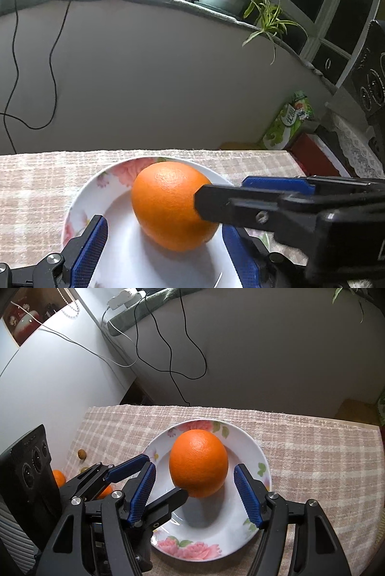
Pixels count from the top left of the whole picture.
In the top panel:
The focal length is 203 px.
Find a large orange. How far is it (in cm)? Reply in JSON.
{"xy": [169, 206], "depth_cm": 13.3}
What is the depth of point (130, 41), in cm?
38.5
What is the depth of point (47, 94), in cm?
40.4
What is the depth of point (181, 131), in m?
0.657
